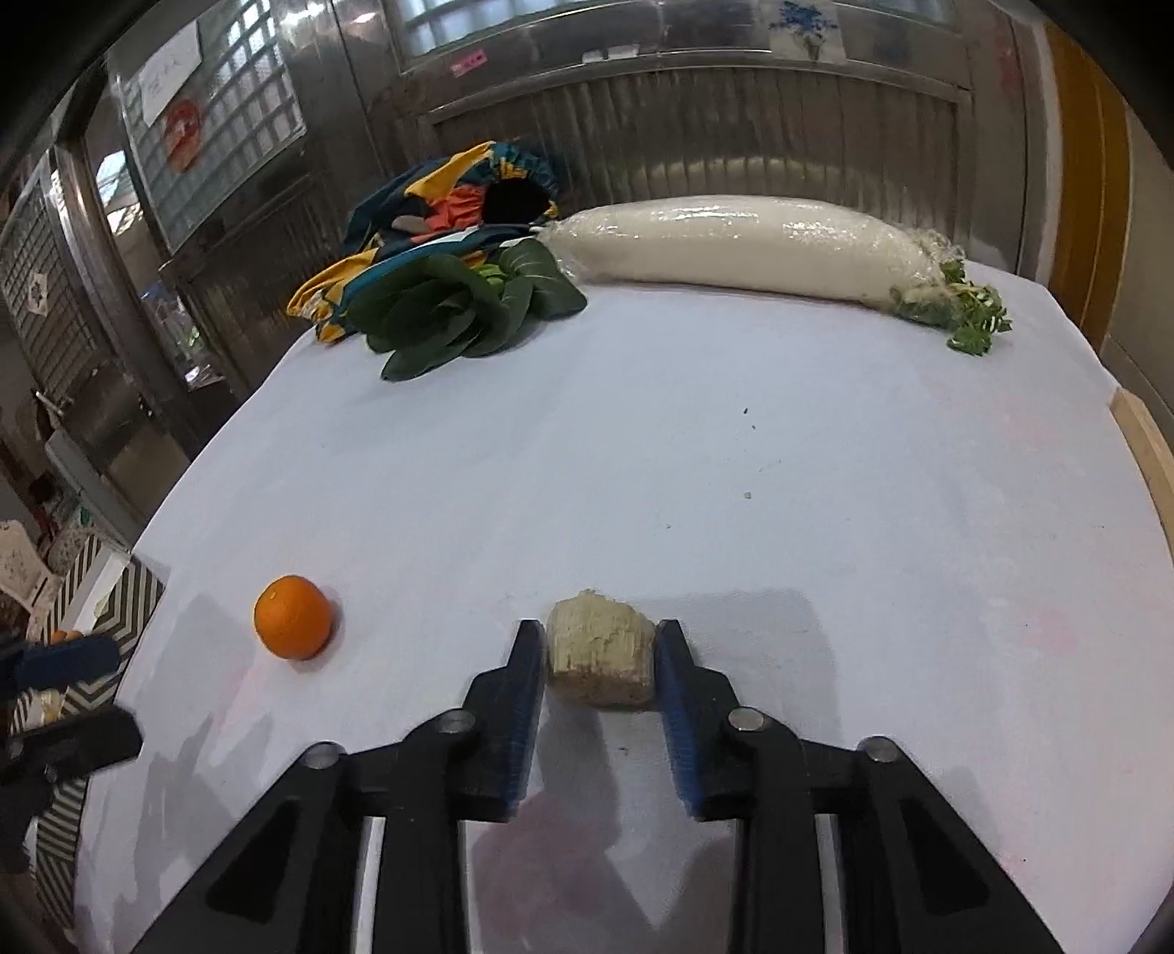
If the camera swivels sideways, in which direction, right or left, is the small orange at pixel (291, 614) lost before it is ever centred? right
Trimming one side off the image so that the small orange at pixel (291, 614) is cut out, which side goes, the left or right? left
